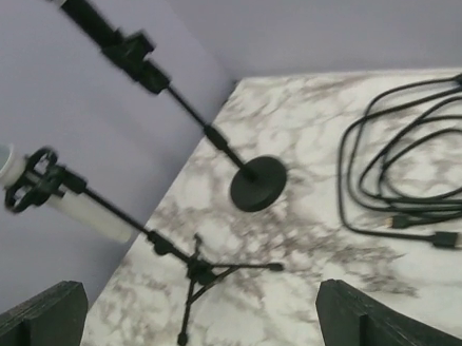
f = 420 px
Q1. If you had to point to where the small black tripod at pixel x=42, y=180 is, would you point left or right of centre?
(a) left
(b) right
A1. a

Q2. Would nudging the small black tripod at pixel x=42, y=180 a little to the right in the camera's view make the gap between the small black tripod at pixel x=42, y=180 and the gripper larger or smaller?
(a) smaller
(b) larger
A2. a

